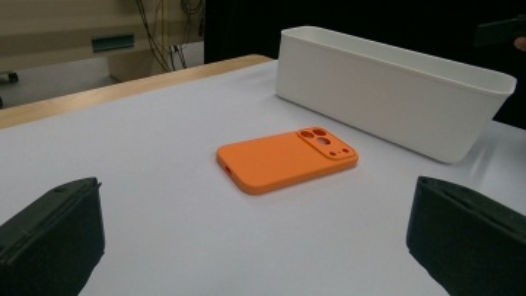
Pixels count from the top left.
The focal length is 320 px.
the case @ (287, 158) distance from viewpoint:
334 millimeters
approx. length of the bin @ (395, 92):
260 millimeters
